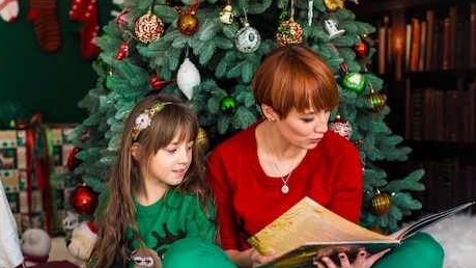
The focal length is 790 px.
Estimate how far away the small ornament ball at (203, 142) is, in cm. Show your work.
Edges: (203, 128), (203, 154)
Real size ≈ 7.9 cm
Size in the image = 154 - 128 = 26 px
Distance from the camera = focal length · real size / size in the image = 790 · 7.9 / 26 = 240.0 cm
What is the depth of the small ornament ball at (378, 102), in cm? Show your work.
Edges: (376, 92), (376, 111)
Real size ≈ 6.2 cm
Size in the image = 111 - 92 = 19 px
Distance from the camera = focal length · real size / size in the image = 790 · 6.2 / 19 = 257.8 cm
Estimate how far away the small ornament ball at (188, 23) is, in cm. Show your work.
Edges: (188, 11), (188, 36)
Real size ≈ 7.3 cm
Size in the image = 36 - 11 = 25 px
Distance from the camera = focal length · real size / size in the image = 790 · 7.3 / 25 = 230.7 cm
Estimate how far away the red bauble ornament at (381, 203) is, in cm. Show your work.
Edges: (379, 191), (379, 215)
Real size ≈ 7.6 cm
Size in the image = 215 - 191 = 24 px
Distance from the camera = focal length · real size / size in the image = 790 · 7.6 / 24 = 250.2 cm
